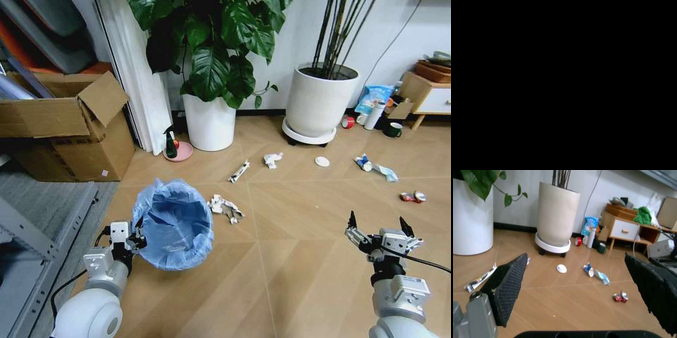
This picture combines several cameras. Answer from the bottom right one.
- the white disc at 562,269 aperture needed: 9.6 cm
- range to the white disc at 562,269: 103.9 cm
